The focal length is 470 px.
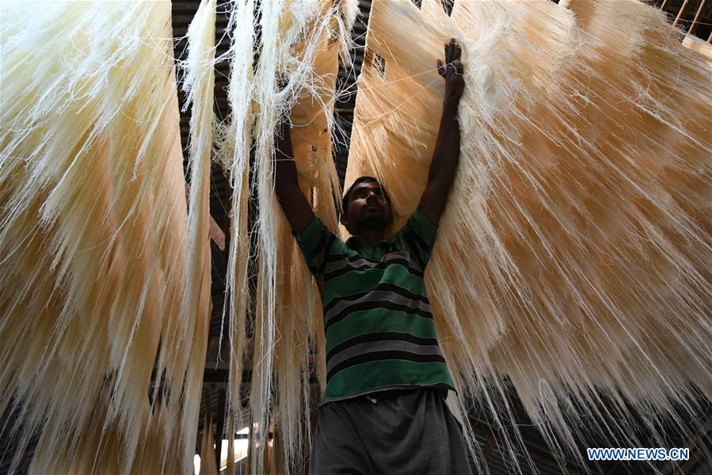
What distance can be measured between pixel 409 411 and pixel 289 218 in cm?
48

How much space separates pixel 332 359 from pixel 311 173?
443 mm

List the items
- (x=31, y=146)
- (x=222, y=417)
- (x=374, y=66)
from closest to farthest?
(x=31, y=146) → (x=374, y=66) → (x=222, y=417)

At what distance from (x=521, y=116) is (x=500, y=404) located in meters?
0.78

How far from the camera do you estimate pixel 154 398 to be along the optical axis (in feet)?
3.66

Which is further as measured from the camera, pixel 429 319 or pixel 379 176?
pixel 379 176

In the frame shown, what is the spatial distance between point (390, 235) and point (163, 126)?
62 centimetres

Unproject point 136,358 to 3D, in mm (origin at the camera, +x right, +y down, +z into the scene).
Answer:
(-470, 260, 1010)

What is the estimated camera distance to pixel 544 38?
1044 mm

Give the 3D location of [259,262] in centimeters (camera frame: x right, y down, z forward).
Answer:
(-21, 5, 102)

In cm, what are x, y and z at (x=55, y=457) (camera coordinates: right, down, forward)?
(-65, 48, 102)

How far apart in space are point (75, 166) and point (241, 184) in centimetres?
30

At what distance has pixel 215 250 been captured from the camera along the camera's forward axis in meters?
2.75

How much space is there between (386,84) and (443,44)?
6.9 inches

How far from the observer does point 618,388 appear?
121cm

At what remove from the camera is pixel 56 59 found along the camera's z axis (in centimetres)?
86

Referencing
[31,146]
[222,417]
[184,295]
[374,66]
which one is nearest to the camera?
[31,146]

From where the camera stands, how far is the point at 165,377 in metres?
1.08

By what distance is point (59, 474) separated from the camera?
103 centimetres

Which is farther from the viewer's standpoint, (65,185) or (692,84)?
(692,84)

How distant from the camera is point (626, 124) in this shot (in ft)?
3.39

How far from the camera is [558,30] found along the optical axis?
40.8 inches
